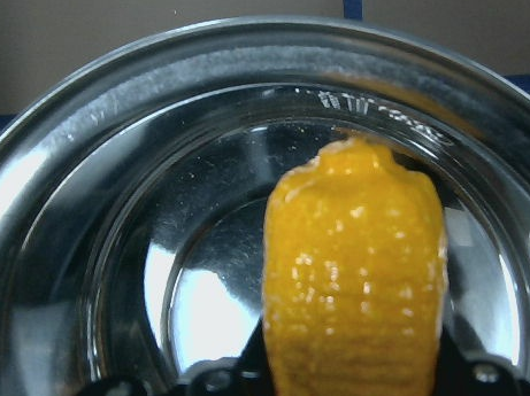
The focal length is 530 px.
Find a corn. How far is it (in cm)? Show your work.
Location: (355, 273)
Endpoints: (263, 275), (445, 275)
Size in the image = 445 − 263 = 182 px
Physical size ≈ 4.3 cm
Depth = focal length × physical size ÷ size in the image = 530 × 4.3 ÷ 182 = 12.5 cm
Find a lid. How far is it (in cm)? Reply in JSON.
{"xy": [100, 239], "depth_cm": 21.5}
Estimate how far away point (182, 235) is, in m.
0.25
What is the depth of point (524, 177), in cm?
16.6
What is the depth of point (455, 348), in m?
0.13
